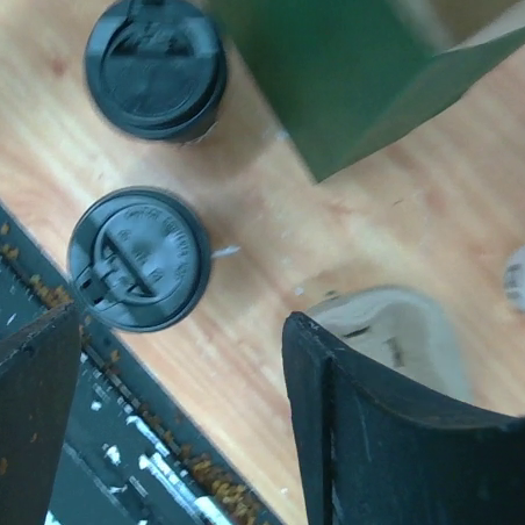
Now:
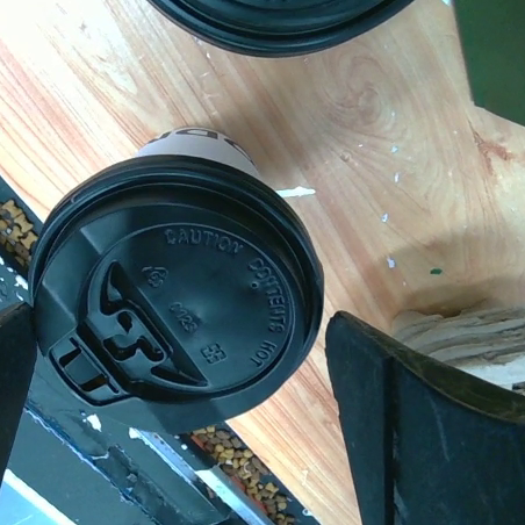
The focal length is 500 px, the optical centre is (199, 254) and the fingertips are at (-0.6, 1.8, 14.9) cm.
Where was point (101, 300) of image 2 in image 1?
[101, 255]
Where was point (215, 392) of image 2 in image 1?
[159, 300]
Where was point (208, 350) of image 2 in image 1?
[155, 273]
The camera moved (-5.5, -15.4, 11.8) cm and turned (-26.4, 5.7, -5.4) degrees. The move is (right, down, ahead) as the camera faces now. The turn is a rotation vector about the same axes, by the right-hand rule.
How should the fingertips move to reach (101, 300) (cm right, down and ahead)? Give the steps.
In image 1: (101, 255)
Lens distortion: small
Without the rotation = (101, 255) rotated by (26.4, -5.7, 5.4) degrees = (44, -10)
Shift in y = -10 - 300 = -310 px
Pixels from centre = -10 - 254 = -264 px
Depth = (focal length * move down - pixels from centre * move ahead) / shift = (500 * (-15.4) - (-264) * 11.8) / (-310) = (-7700 - (-3115.2)) / (-310) = -4584.8 / (-310) = 14.8 cm
Right of the camera = (x - centre x) * depth / focal length = (101 - 199) * 14.8 / 500 = -2.9 cm
Down from the camera = (y - centre y) * depth / focal length = (300 - 254) * 14.8 / 500 = 1.4 cm
Offset = (right, down, depth) - fingertips = (-2.9, 1.4, 14.8) - (-0.6, 1.8, 14.9) = (-2.3, -0.4, -0.1) cm
Between the fingers? maybe
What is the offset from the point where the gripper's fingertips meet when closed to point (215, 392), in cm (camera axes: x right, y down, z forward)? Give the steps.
In image 1: (159, 300)
Lens distortion: small
Without the rotation = (159, 300) rotated by (26.4, -5.7, 5.4) degrees = (110, 53)
Shift in y = 53 - 392 = -339 px
Pixels from centre = 53 - 254 = -201 px
Depth = (focal length * move down - pixels from centre * move ahead) / shift = (500 * (-15.4) - (-201) * 11.8) / (-339) = (-7700 - (-2371.8)) / (-339) = -5328.2 / (-339) = 15.7 cm
Right of the camera = (x - centre x) * depth / focal length = (215 - 199) * 15.7 / 500 = 0.5 cm
Down from the camera = (y - centre y) * depth / focal length = (392 - 254) * 15.7 / 500 = 4.3 cm
Offset = (right, down, depth) - fingertips = (0.5, 4.3, 15.7) - (-0.6, 1.8, 14.9) = (1.1, 2.5, 0.8) cm
Between the fingers? no
